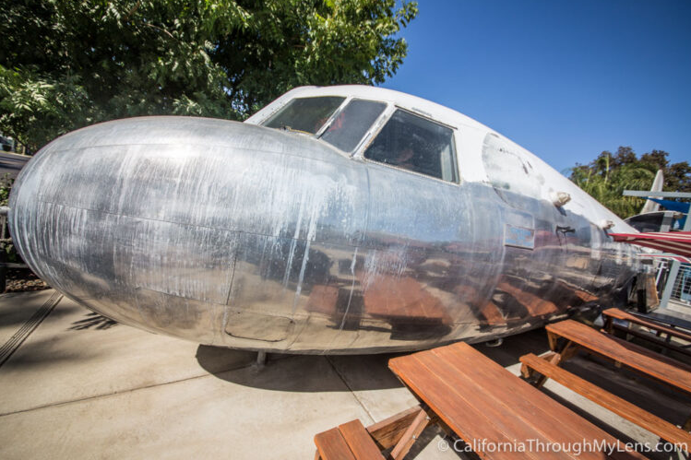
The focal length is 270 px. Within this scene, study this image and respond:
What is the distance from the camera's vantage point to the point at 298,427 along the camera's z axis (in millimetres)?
2077

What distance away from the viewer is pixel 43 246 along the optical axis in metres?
1.61

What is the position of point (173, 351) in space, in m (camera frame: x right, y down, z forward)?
(-1.81, 1.29, 2.86)

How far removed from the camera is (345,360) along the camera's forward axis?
9.93 ft

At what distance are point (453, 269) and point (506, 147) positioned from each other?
1.72 metres

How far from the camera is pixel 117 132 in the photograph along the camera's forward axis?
5.61 feet

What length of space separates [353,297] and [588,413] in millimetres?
3010

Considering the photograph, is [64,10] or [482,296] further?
[64,10]

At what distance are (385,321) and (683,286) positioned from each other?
10386 millimetres

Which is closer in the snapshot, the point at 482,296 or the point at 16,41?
the point at 482,296

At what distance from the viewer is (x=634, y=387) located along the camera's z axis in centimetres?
349

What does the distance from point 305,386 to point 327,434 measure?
0.99m

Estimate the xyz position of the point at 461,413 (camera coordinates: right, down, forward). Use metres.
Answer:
(0.70, 1.11, 1.63)

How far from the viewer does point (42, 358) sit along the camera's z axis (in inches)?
101

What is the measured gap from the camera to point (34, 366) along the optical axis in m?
2.44

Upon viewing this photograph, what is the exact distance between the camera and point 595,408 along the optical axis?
284 cm

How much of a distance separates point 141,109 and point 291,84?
3191mm

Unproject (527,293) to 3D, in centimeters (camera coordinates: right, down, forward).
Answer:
(175, 61, 259)

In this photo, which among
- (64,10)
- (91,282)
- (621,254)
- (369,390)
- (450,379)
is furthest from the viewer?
(64,10)

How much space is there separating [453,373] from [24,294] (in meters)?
5.79

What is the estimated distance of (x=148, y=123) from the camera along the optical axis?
1.74 meters

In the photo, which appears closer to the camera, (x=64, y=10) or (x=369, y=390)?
(x=369, y=390)

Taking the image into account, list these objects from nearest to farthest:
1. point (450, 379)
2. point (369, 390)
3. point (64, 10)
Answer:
point (450, 379), point (369, 390), point (64, 10)
